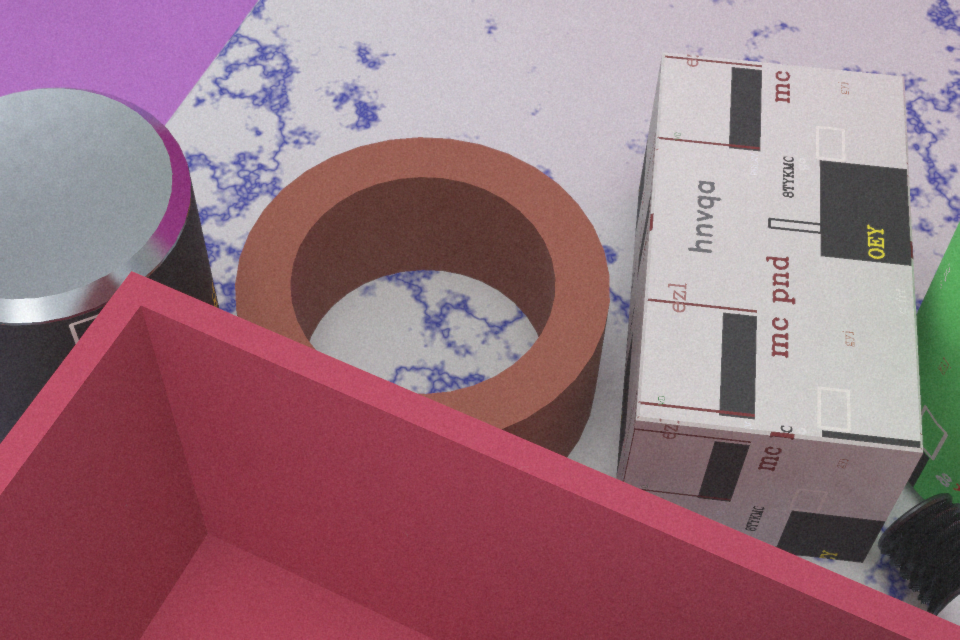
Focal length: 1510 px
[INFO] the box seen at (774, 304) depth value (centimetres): 40.8
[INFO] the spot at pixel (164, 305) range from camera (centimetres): 34.1
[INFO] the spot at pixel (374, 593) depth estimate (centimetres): 41.4
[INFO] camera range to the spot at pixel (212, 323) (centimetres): 33.8
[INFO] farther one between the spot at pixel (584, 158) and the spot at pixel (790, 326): spot at pixel (584, 158)
